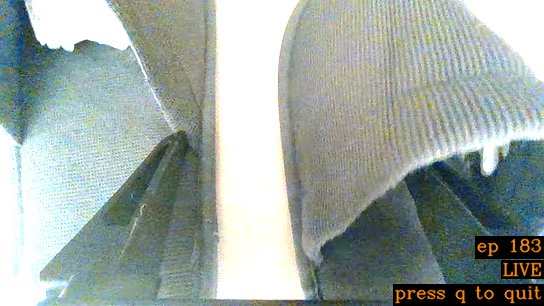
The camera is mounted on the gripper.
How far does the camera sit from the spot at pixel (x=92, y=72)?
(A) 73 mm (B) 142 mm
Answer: (B) 142 mm
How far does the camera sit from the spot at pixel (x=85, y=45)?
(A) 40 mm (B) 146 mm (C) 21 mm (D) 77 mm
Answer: (B) 146 mm
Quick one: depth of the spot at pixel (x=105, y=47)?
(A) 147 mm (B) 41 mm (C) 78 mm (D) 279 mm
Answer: (A) 147 mm
